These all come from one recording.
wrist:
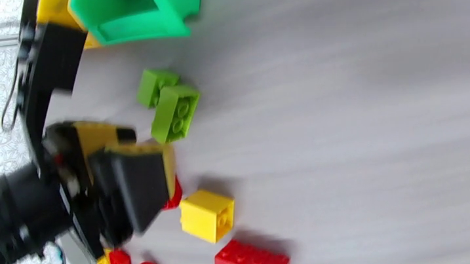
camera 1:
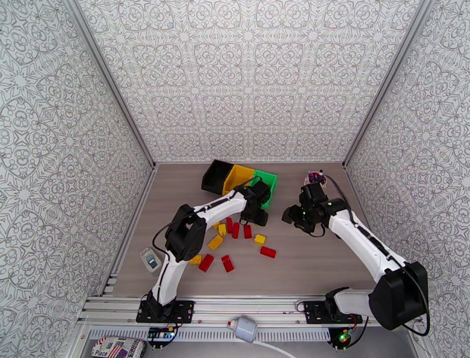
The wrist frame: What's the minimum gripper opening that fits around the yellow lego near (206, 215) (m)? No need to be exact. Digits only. 0.05
